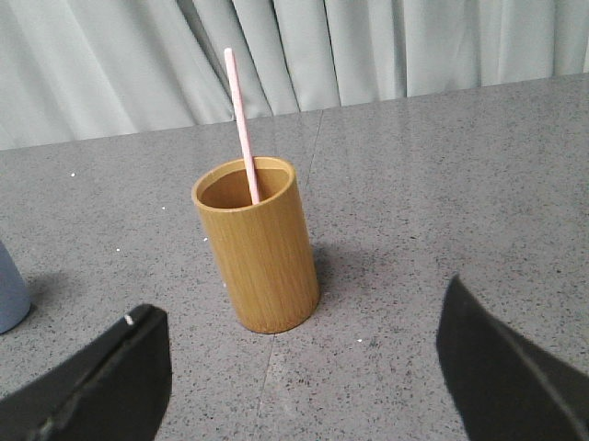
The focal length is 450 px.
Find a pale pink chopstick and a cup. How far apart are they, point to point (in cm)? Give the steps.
Pale pink chopstick: at (230, 59), depth ≈ 36.2 cm
Cup: at (259, 241), depth ≈ 33.1 cm
Gap in the image plane ≈ 14.5 cm
Depth gap = 36.2 - 33.1 = 3.1 cm
Straight-line distance = sqrt(gap in the image plane^2 + depth gap^2) = sqrt(14.5^2 + 3.1^2) = 14.8 cm
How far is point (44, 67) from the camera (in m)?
0.812
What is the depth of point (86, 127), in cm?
86.7
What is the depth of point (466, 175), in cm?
53.0
